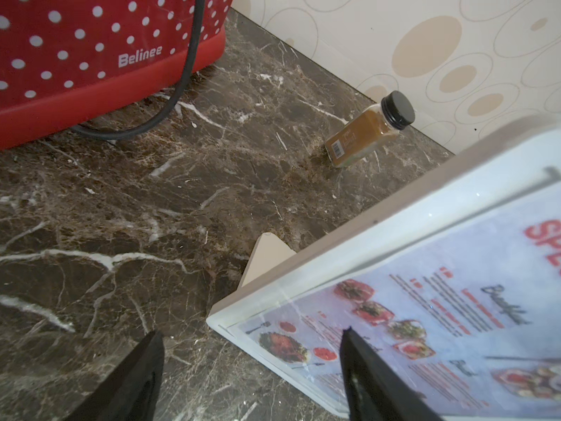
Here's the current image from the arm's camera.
Question: checking depth order, the bottle at (376, 127) or the menu at (469, 310) nearer the camera?
Answer: The menu

Question: How broad is the bottle at (376, 127)?
Answer: 4.3cm

Question: The black cap at (397, 107) is how far from the camera?
Answer: 26.9cm

